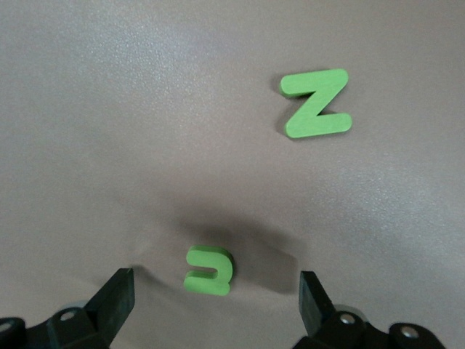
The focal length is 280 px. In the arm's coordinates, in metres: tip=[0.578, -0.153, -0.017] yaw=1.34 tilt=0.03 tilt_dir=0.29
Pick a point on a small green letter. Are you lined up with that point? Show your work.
Small green letter: pixel (224, 270)
Going straight down, the gripper lands at: (217, 284)
Gap right in the picture ≈ 0.006 m
Gap up in the picture ≈ 0.016 m
Picture right, in the arm's axes = (cos(yaw), sin(yaw)) = (cos(1.34), sin(1.34)) = (0.229, 0.973)
Picture up, in the arm's axes = (-sin(yaw), cos(yaw)) = (-0.973, 0.229)
Move = gap right · picture right + gap up · picture up = 0.006 · (0.229, 0.973) + 0.016 · (-0.973, 0.229) = (-0.014, 0.010) m
Target = tip + move = (0.578, -0.153) + (-0.014, 0.010) = (0.564, -0.143) m
Distance to move = √((-0.014)² + 0.010²) = 0.017 m
Lined up (within 0.02 m)? 0.017 < 0.02, so yes
